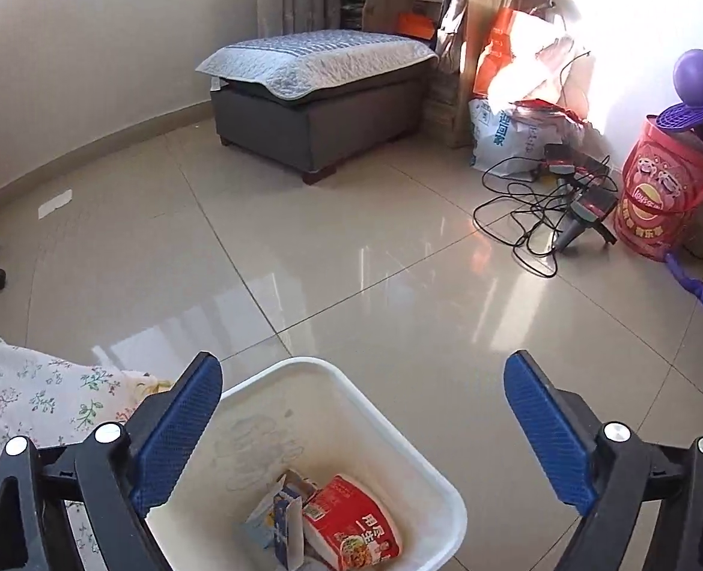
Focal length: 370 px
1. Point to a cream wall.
95,44
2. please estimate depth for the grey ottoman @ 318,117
The distance from the camera to the grey ottoman @ 318,117 is 91.0 centimetres.
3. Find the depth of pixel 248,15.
The range from the camera to pixel 248,15 is 133.4 centimetres.
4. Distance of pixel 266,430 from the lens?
The camera sees pixel 266,430 at a depth of 35.9 centimetres.
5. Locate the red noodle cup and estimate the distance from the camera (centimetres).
354,522, 36.7 centimetres
